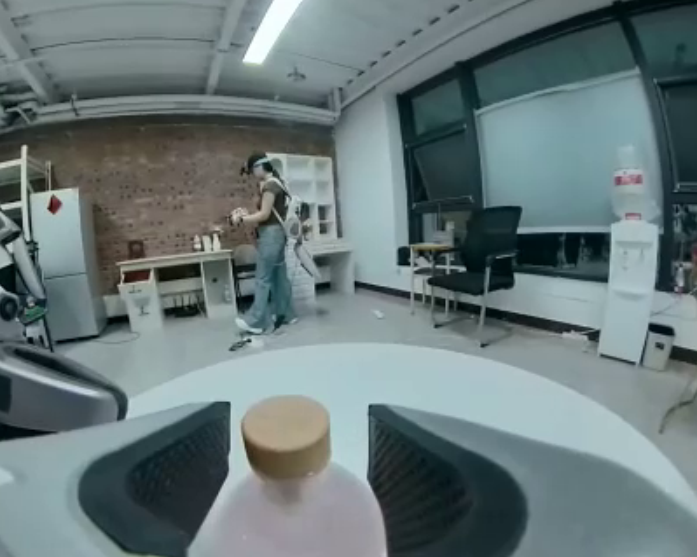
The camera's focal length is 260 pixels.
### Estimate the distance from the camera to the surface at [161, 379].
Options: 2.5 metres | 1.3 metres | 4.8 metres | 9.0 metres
1.3 metres

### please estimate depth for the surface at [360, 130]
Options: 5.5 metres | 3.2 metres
3.2 metres

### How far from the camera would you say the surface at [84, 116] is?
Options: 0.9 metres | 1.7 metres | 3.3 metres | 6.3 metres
1.7 metres

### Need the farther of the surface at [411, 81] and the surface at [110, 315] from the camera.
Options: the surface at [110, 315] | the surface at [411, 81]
the surface at [411, 81]

